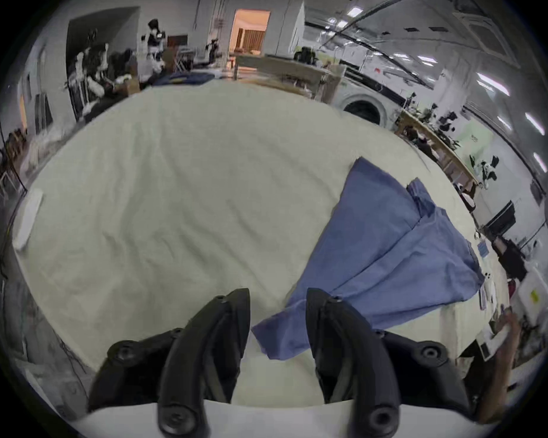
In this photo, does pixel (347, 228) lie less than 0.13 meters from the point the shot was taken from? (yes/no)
No.

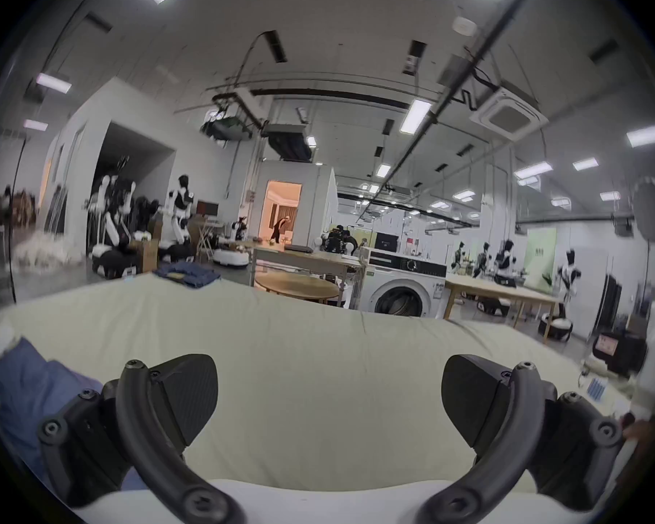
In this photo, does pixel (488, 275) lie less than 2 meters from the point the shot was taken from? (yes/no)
No.

